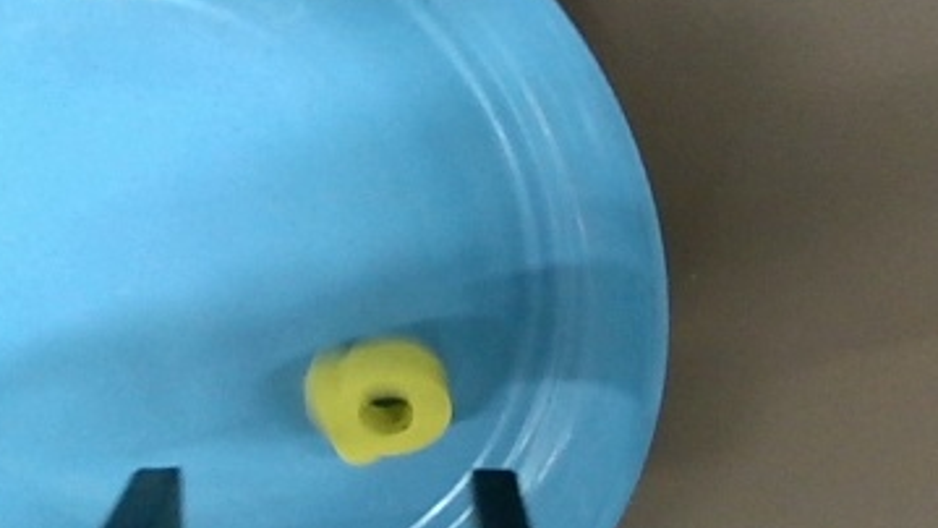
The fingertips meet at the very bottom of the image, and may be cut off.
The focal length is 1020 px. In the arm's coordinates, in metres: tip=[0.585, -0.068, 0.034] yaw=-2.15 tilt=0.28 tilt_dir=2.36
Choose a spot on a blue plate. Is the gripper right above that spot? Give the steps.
Blue plate: pixel (22, 90)
Going straight down, the gripper lands at: (338, 428)
Offset right in the picture ≈ -0.055 m
Offset up in the picture ≈ 0.062 m
Picture right, in the arm's axes = (cos(yaw), sin(yaw)) = (cos(-2.15), sin(-2.15)) = (-0.547, -0.837)
Picture up, in the arm's axes = (-sin(yaw), cos(yaw)) = (0.837, -0.547)
Move = offset right · picture right + offset up · picture up = -0.055 · (-0.547, -0.837) + 0.062 · (0.837, -0.547) = (0.082, 0.012) m
Goal = tip + move = (0.585, -0.068) + (0.082, 0.012) = (0.667, -0.056) m
Length of the move = √(0.082² + 0.012²) = 0.083 m
Lined up (within 0.02 m)? 0.083 ≥ 0.02, so no
